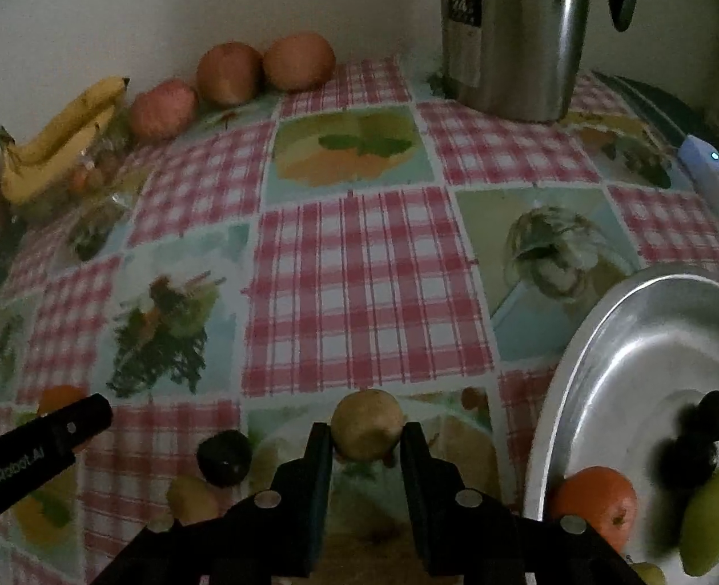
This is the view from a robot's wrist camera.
### How far is the spot at x=293, y=400 from me, looking through this camera? Roughly is fine. Say it as you would aloud.
six inches

### Range to the spot at x=84, y=354? Roughly is fine. Say it as you would aloud.
eight inches

### Is the camera more than 20 inches away from the spot at x=99, y=332? Write 1 for yes and 0 for no.
0

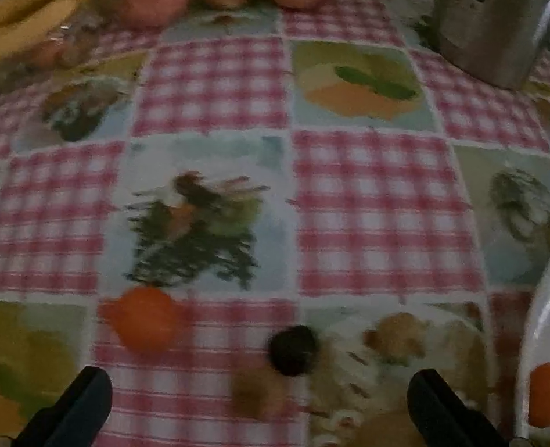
### How far is the spot at x=191, y=185 from me, looking through this camera? Roughly is fine. Say it as you would aloud.
nine inches

### Range to the spot at x=283, y=113? Roughly is fine. Say it as you would aloud.
eleven inches

### Is the camera more than 4 inches away from the spot at x=334, y=292? Write 1 for yes and 0 for no.
1

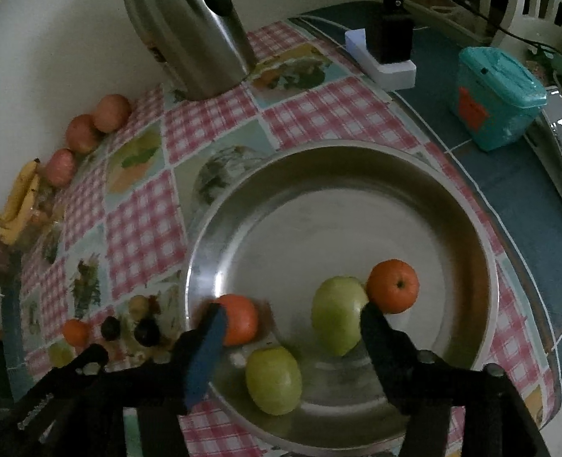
### How far is the spot at x=92, y=177 from me, looking through this camera? Roughly is fine. Say it as you would aloud.
fourteen inches

### Range to the spot at x=74, y=213? Roughly is fine. Say it as you would aloud.
thirteen inches

### Is the camera more than 4 inches away from the spot at x=304, y=349? Write 1 for yes and 0 for no.
1

